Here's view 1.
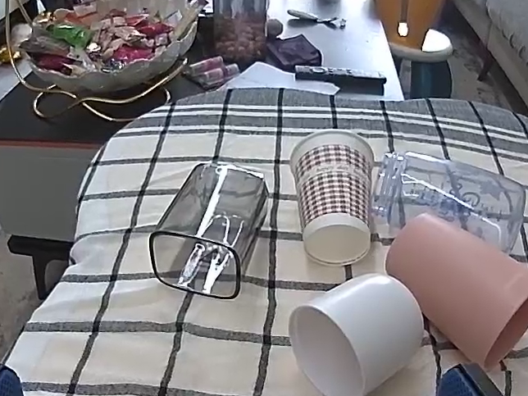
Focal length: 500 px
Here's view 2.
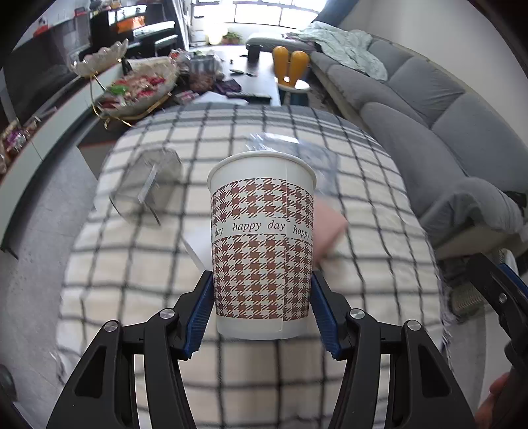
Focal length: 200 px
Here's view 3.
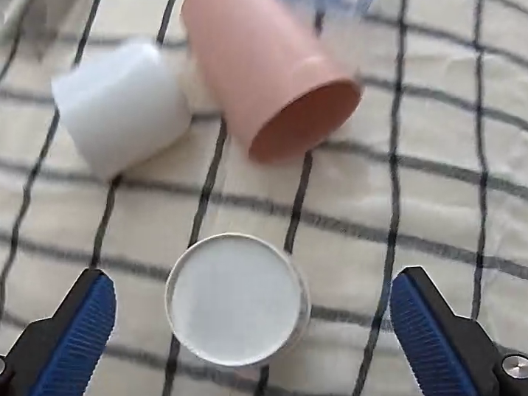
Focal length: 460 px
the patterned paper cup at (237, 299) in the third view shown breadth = 54 millimeters
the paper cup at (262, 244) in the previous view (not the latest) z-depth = 93 millimeters
